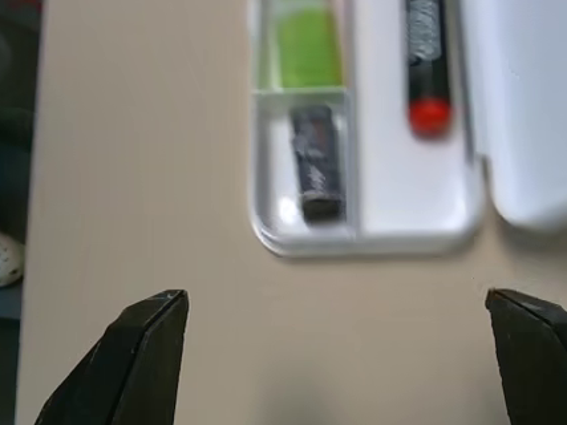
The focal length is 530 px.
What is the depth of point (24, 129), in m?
0.410
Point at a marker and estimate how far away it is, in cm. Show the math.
Pixel: (429, 92)
Edges: (406, 48), (446, 47)
Apparent size = √((446 - 406)² + (48 - 47)²) = 40 px
Real size ≈ 1.5 cm
Distance = focal length · real size / apparent size = 530 · 1.5 / 40 = 19.9 cm
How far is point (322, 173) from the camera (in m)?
0.194
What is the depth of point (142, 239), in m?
0.203
